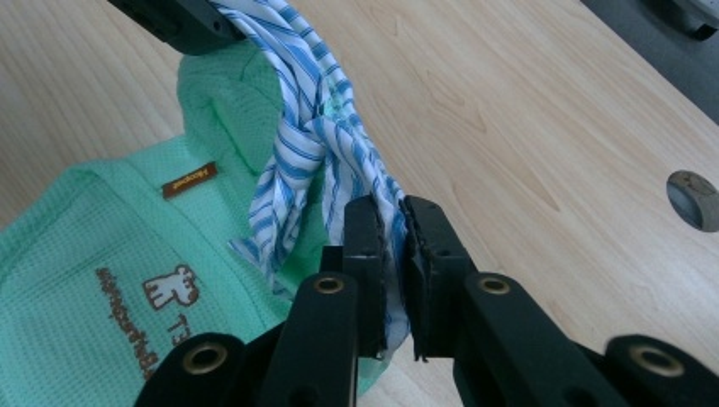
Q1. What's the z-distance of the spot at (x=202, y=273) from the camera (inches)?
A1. 7.3 in

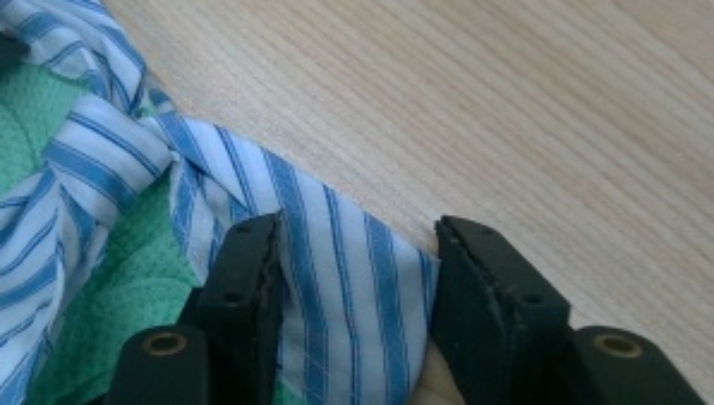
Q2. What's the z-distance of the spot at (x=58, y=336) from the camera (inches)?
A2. 3.4 in

